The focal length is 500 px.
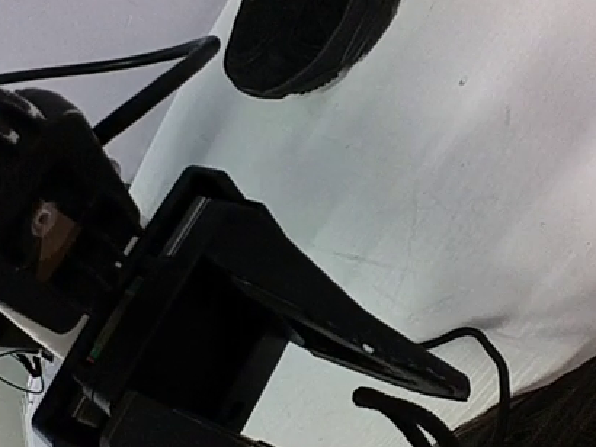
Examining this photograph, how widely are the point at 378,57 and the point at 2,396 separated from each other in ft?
4.785

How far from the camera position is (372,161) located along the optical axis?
0.301 metres

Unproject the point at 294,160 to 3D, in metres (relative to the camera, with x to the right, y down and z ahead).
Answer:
(-0.003, -0.046, 0.361)

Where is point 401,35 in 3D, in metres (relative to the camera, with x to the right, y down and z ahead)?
(0.067, -0.121, 0.303)

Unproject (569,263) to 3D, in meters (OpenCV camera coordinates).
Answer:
(0.119, 0.017, 0.197)

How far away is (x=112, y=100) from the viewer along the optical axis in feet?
1.786

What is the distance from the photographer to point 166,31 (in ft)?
1.706

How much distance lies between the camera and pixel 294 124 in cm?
36.9

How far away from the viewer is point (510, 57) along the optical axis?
239 mm

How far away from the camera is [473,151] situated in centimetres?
24.8

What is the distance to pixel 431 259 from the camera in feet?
0.839

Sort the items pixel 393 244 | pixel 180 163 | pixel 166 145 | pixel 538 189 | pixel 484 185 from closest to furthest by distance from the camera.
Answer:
pixel 538 189 < pixel 484 185 < pixel 393 244 < pixel 180 163 < pixel 166 145

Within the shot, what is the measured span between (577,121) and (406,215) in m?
0.107

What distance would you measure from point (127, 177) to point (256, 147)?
0.279 meters

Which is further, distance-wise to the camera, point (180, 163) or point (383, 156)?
point (180, 163)

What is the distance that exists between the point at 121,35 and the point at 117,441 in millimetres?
491

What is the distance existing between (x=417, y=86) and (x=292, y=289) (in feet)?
0.646

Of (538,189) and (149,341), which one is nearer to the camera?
(149,341)

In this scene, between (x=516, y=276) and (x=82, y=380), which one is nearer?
(x=82, y=380)

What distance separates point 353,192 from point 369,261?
0.047 meters

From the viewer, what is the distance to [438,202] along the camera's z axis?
10.20 inches

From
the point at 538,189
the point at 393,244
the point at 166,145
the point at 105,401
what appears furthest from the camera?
the point at 166,145

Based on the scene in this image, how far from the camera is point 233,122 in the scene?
44.2cm
